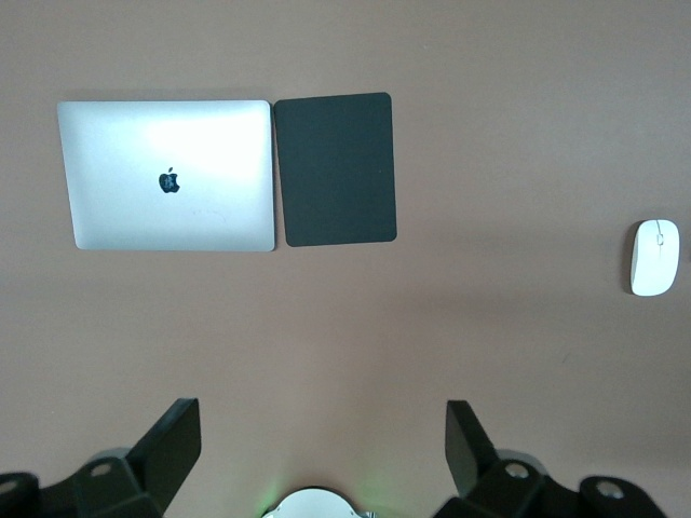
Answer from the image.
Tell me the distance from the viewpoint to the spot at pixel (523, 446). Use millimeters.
683 millimeters
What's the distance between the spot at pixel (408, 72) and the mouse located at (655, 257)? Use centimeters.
43.5 centimeters
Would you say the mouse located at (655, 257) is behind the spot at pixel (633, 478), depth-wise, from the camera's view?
no
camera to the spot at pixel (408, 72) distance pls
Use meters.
0.566 meters
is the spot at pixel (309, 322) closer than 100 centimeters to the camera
yes
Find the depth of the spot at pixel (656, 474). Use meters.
0.688 meters
